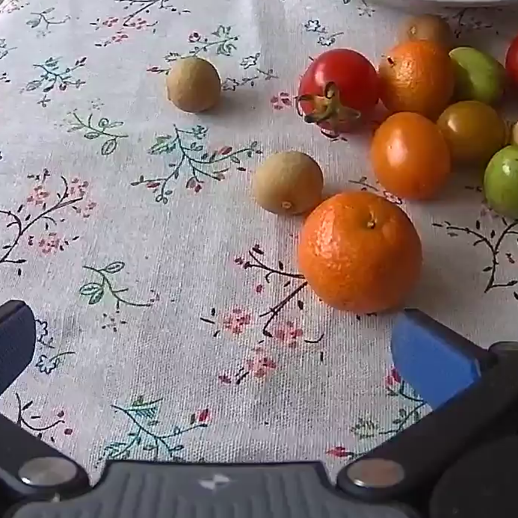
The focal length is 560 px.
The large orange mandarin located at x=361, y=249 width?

41 mm

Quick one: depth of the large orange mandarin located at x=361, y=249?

170 mm

